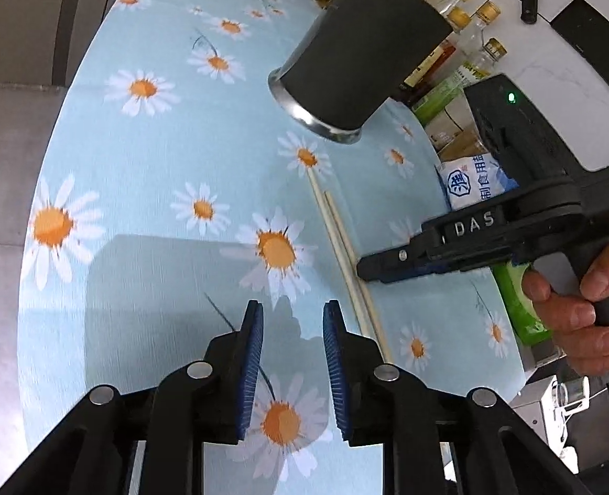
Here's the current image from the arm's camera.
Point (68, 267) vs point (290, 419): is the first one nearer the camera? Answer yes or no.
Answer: yes
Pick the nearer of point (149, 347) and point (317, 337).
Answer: point (149, 347)
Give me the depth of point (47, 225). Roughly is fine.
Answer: 13 cm
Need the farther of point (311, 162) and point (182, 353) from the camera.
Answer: point (311, 162)
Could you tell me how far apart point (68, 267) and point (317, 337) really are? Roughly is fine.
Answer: 15 cm
